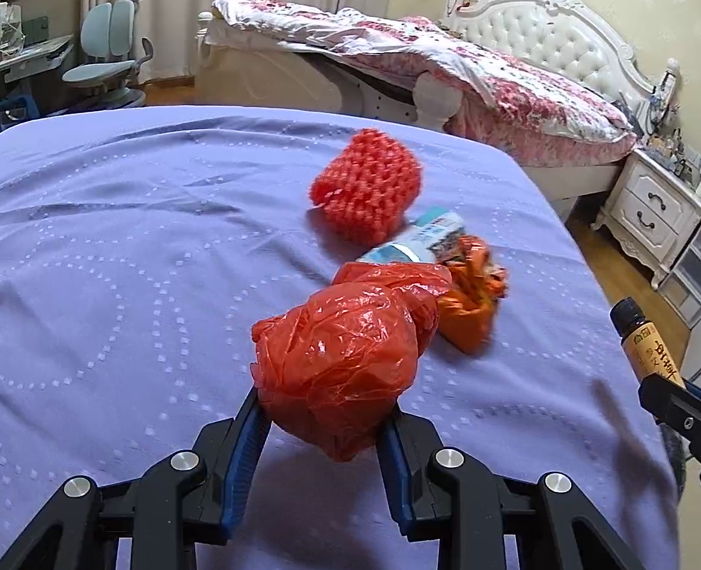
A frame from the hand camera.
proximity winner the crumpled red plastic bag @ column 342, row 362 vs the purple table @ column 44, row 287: crumpled red plastic bag
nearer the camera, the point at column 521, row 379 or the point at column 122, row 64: point at column 521, row 379
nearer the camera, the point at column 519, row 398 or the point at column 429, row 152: point at column 519, row 398
